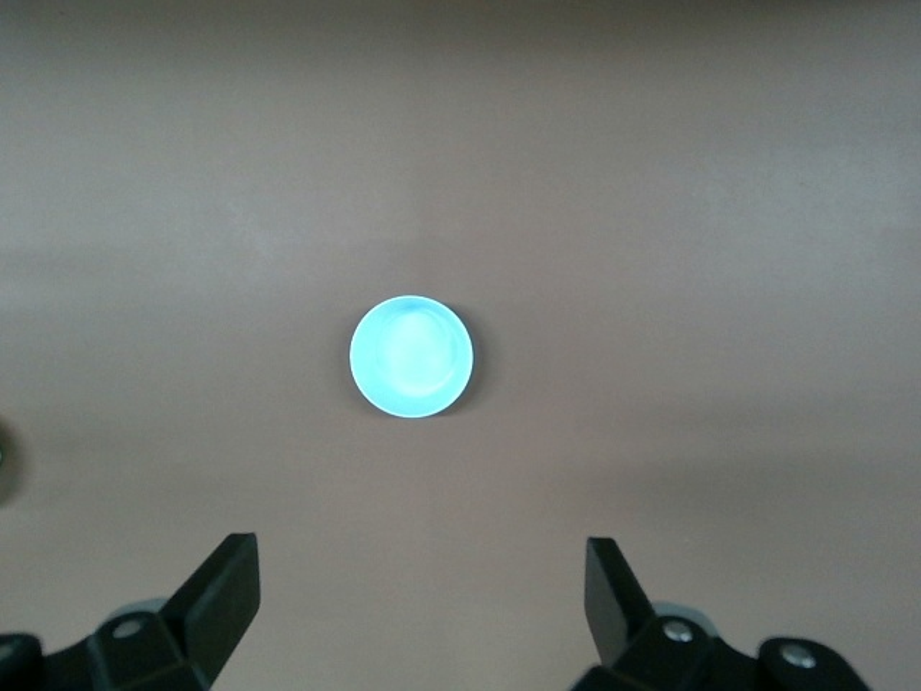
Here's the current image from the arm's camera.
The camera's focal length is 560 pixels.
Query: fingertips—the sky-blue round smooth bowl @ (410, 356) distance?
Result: 422 mm
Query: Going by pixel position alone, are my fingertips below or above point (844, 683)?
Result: above
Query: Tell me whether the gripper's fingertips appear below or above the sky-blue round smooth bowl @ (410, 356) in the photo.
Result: below
